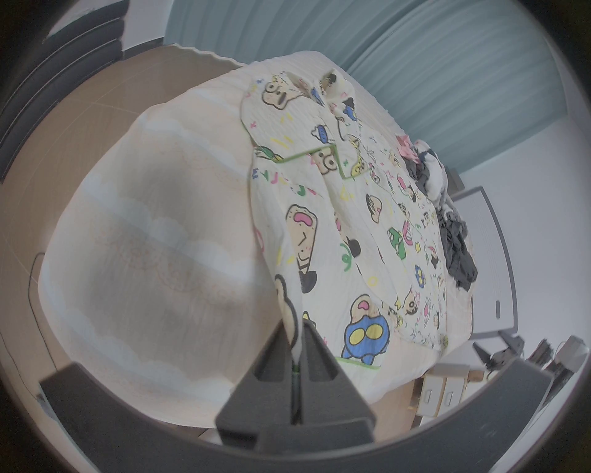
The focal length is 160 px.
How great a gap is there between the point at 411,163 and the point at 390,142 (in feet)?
0.360

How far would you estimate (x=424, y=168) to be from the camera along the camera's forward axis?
1.534ft

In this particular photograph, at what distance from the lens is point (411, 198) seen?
330 millimetres

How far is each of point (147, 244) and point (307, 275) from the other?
10.6 centimetres

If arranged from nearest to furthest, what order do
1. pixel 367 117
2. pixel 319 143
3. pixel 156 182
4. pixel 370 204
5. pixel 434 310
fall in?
pixel 156 182 → pixel 319 143 → pixel 370 204 → pixel 434 310 → pixel 367 117

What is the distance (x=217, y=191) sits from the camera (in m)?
0.104

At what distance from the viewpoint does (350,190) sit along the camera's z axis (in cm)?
18.1

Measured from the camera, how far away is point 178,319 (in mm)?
69

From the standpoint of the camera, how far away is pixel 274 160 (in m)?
0.136

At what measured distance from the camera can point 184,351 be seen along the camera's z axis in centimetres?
6.5

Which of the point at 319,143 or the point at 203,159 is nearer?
the point at 203,159

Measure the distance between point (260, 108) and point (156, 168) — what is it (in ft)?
0.371

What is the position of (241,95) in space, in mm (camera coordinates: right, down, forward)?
(-68, -180, 156)

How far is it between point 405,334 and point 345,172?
0.763ft

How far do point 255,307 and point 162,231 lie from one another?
0.073m

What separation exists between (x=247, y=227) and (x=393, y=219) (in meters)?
0.236

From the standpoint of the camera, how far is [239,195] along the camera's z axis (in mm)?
111

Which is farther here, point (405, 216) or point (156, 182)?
point (405, 216)

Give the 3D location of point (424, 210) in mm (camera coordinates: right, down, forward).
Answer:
(382, -76, 390)

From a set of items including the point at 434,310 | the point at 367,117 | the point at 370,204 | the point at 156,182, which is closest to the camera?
the point at 156,182

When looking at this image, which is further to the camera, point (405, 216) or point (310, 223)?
point (405, 216)

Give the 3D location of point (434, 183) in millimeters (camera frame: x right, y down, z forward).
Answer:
(523, -199, 460)

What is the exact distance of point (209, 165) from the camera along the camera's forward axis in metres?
0.106
